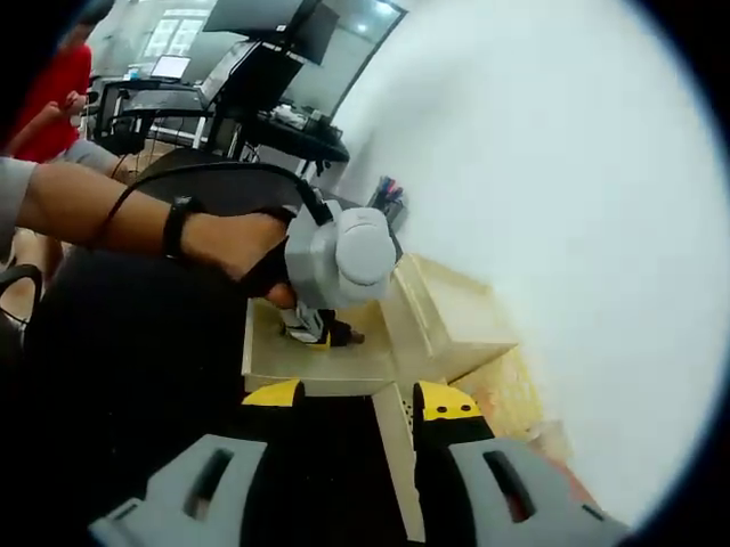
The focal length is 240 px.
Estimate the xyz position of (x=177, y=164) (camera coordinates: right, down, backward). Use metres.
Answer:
(-0.435, -0.256, -0.404)

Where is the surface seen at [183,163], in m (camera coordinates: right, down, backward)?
(-0.426, -0.262, -0.416)

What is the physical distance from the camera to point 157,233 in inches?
5.79

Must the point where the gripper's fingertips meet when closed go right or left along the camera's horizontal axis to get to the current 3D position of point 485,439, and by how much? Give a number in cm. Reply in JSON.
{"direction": "right", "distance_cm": 3.0}

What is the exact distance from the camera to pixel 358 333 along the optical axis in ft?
1.105

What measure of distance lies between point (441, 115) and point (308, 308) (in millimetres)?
748

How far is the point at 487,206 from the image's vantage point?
43.8 cm

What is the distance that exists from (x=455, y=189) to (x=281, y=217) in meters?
0.471

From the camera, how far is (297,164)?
7.546ft

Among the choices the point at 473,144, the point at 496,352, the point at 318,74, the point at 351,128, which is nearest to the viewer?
the point at 496,352

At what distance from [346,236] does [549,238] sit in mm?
361

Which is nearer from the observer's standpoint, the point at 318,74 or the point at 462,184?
the point at 462,184

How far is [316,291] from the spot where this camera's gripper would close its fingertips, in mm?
73

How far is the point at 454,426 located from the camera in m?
0.069

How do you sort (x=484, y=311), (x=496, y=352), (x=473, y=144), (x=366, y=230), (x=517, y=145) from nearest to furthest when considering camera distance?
(x=366, y=230) → (x=496, y=352) → (x=484, y=311) → (x=517, y=145) → (x=473, y=144)

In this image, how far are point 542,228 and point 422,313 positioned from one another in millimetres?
280

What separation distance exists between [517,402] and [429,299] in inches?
7.04

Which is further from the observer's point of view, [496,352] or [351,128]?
[351,128]

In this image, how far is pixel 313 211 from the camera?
0.511 ft

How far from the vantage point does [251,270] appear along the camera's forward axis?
0.169 m

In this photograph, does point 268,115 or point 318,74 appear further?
point 318,74

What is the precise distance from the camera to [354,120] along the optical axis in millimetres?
1435

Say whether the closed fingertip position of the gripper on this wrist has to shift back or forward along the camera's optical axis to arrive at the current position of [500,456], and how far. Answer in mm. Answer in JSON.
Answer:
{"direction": "back", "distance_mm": 81}

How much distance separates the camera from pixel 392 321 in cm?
29.5

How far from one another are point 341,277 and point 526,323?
333 millimetres

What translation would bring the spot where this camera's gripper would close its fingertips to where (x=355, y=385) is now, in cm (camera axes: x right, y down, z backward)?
(-1.8, 6.8, -11.6)

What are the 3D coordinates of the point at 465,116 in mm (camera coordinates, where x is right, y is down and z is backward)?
(294, -441, -531)
